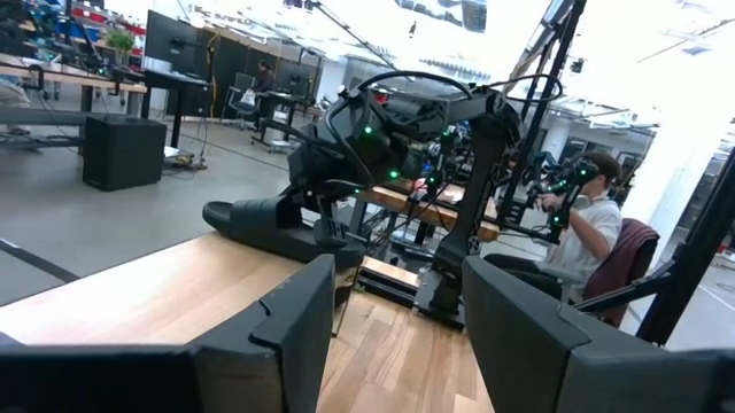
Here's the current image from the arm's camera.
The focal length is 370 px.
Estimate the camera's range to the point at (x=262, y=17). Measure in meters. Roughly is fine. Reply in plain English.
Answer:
Looks like 5.0 m.
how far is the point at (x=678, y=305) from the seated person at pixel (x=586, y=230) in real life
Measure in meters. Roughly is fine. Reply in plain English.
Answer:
Roughly 1.3 m.
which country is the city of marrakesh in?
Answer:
morocco
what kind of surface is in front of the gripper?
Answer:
it's a light wooden tabletop with a visible grain.
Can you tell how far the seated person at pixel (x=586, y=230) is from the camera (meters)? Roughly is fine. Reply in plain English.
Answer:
Its depth is about 1.9 m.
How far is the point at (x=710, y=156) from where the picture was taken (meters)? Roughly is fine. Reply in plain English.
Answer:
Around 3.4 m.
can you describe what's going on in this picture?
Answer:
a black robot arm reaches over a black slide sandal on a wooden table, with people sitting and desks around a big bright workspace behind it.
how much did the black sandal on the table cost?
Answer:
i can't tell what it cost from a photo.
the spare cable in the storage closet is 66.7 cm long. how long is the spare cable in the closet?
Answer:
the spare cable is 66.7 cm long.
